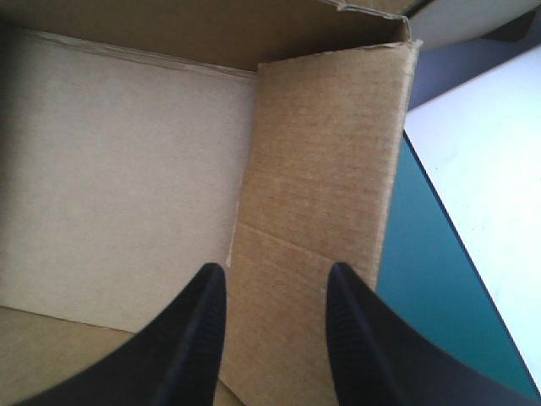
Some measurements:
> If the box at (144, 124) must end up exactly halfway across the photo, which way does it travel, right or left?
A. left
B. right
B
> Which vertical edge of the frame is the closest one to the smooth teal-green cover at (428, 282), left or right?
A. right
B. left
A
